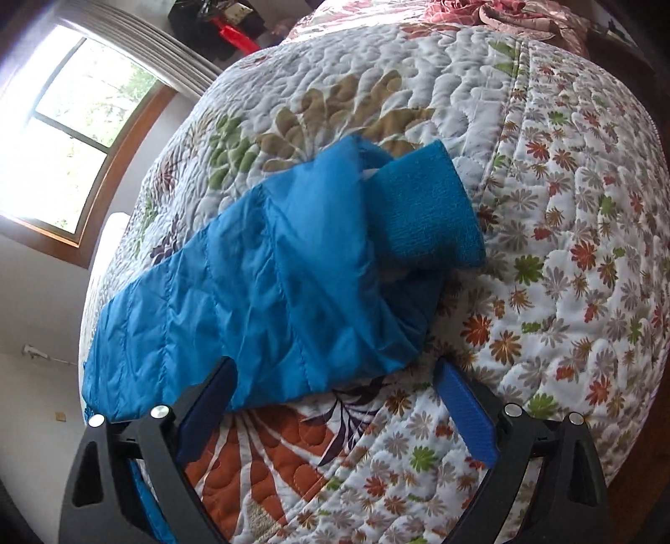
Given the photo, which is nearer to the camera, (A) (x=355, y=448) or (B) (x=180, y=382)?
(A) (x=355, y=448)

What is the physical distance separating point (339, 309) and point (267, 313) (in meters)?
0.055

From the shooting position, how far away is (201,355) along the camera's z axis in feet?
0.536

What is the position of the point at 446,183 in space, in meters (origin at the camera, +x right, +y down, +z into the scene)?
(0.044, -0.041, 0.090)

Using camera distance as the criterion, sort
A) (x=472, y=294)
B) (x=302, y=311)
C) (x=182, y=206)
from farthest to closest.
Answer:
(x=182, y=206) > (x=302, y=311) > (x=472, y=294)

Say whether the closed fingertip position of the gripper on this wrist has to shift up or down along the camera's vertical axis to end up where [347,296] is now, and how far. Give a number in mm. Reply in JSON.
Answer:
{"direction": "up", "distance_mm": 32}

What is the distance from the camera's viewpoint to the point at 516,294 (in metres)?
0.088

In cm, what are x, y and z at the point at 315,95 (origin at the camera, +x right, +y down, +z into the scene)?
(-1.6, -16.0, 17.3)

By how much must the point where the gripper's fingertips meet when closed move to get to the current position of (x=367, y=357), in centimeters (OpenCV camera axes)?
(1.4, -0.4, -1.8)

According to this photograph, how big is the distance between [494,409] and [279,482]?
0.140m

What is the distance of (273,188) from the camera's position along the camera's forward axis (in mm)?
151

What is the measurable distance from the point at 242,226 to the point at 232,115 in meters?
0.142

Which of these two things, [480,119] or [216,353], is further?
[216,353]

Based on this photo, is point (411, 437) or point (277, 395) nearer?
point (411, 437)

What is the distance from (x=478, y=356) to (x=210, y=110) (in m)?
0.348

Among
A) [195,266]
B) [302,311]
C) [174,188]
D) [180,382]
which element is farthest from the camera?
[174,188]

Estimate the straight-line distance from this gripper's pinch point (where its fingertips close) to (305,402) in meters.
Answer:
0.041

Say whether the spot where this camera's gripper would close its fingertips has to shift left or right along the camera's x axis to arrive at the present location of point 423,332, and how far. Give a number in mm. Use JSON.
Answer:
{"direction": "right", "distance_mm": 37}

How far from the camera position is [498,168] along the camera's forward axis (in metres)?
0.100

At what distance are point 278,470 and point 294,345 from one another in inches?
3.54

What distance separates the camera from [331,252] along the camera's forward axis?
0.359ft

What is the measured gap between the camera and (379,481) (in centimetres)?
10.5

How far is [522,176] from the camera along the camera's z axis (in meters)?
0.092

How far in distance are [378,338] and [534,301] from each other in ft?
0.228

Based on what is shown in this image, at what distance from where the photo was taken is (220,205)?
0.630 feet

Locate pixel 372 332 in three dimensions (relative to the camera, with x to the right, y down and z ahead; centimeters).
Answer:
(1.5, 1.9, 10.4)

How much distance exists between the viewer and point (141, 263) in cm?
26.2
